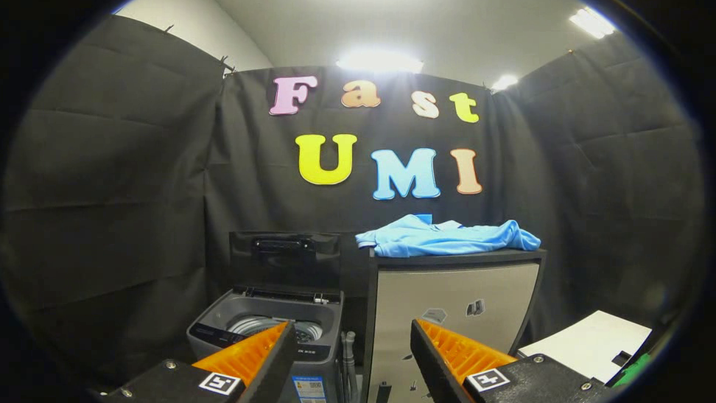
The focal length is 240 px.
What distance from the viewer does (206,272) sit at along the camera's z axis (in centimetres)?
95.5

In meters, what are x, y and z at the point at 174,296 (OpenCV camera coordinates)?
(-0.788, 0.439, 0.729)

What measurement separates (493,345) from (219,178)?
1296 mm

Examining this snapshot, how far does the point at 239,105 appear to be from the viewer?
1.131 meters

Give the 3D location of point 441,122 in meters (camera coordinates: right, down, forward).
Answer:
(0.499, -0.555, 1.327)

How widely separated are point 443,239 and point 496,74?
333.8cm

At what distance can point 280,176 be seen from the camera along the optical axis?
3.913 feet

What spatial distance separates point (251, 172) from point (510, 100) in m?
1.664

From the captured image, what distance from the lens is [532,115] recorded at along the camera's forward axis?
1064mm

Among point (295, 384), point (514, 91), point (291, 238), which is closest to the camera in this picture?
point (295, 384)

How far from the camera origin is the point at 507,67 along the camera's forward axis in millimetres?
2189

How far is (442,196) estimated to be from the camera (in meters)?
1.248

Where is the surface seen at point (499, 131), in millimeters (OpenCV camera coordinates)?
(909, -546, 1318)

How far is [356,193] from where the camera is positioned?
1.256 meters

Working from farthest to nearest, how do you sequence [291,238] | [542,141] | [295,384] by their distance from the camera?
[542,141]
[291,238]
[295,384]

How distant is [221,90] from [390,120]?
100.9 cm

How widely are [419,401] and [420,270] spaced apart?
1.533 feet

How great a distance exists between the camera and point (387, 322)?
41.4 centimetres

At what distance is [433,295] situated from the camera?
16.15 inches

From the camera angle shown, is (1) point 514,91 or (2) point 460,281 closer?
(2) point 460,281

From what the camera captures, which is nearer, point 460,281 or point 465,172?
point 460,281

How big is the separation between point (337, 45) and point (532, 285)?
10.243 feet

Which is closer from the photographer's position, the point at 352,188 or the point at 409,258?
the point at 409,258
